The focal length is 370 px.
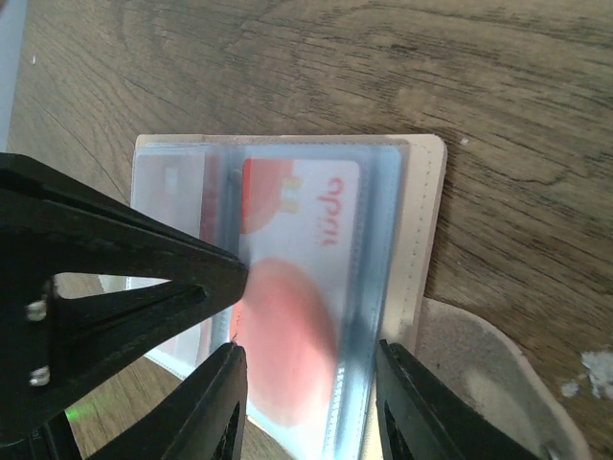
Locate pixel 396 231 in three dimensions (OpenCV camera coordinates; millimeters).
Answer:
(24, 0, 97)

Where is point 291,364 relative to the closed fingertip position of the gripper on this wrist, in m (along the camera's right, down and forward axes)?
(-0.006, 0.008, 0.023)

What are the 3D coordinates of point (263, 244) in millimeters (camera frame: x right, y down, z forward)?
(-14, 5, 127)

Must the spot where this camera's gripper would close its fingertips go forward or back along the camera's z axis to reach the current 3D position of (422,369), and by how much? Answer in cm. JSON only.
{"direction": "back", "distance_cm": 2.1}

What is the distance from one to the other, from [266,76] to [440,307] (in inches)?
3.96

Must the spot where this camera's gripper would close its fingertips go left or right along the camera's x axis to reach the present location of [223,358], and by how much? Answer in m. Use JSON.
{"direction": "left", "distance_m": 0.019}

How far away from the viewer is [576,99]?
0.077m

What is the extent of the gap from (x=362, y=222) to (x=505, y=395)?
0.053 m

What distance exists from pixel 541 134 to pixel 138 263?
0.105 meters

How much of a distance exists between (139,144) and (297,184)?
0.126 metres

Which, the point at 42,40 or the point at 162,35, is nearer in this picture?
the point at 162,35

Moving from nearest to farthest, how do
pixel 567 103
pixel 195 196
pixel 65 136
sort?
pixel 567 103, pixel 195 196, pixel 65 136

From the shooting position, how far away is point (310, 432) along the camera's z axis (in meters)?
0.113

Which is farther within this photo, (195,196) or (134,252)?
(195,196)

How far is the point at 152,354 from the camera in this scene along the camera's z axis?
0.548ft

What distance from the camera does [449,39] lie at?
9.5 centimetres

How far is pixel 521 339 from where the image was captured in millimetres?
84

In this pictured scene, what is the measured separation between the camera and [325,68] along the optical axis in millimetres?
121

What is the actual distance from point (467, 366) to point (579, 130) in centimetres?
5.9

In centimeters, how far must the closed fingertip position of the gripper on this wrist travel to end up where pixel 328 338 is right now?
1.5

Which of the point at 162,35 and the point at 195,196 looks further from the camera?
the point at 162,35

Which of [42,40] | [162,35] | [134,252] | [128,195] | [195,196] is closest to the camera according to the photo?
[134,252]

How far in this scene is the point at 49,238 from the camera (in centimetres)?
8.3

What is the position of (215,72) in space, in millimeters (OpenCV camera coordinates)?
(-38, -67, 159)

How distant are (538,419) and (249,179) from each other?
106 millimetres

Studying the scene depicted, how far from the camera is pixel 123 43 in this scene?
8.56 inches

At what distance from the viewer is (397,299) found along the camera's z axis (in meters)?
0.097
